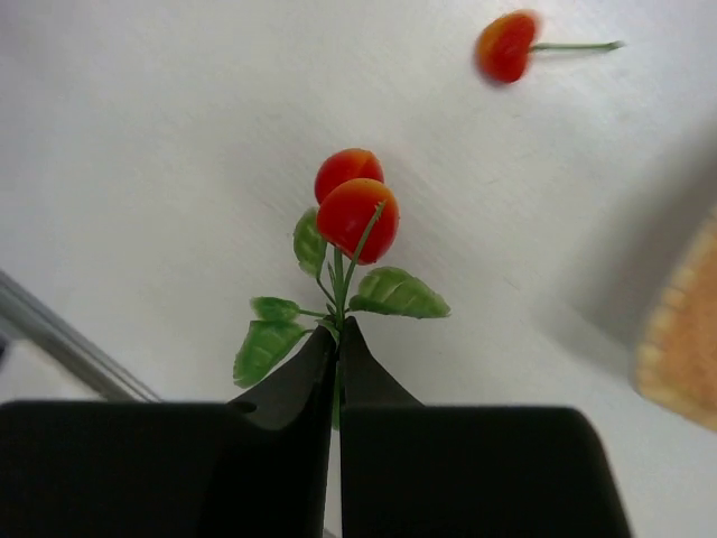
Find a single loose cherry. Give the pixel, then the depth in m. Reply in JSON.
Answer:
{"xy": [506, 46], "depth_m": 0.175}

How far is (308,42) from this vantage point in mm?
200

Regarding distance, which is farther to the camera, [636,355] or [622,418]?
[622,418]

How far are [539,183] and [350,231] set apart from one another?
4.64 inches

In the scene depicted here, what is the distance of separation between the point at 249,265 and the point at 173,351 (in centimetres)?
8.3

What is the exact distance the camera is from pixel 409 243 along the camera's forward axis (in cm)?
22.3

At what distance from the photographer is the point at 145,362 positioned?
28.1cm

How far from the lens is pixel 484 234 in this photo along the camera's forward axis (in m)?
0.21

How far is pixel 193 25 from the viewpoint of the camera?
0.21 metres

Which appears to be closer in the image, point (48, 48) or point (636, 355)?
point (636, 355)

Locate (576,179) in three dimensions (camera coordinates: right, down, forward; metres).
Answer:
(0.099, -0.044, 0.199)

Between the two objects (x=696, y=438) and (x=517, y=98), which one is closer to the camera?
(x=517, y=98)

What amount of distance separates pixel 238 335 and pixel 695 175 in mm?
244

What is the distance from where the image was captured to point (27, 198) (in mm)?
257

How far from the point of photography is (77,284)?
27.1 cm

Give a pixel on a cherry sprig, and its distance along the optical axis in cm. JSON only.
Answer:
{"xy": [356, 216], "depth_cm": 12.6}

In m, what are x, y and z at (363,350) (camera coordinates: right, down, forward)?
(0.001, 0.019, 0.110)

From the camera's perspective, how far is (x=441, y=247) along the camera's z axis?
0.724ft

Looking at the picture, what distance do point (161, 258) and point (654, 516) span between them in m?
0.32
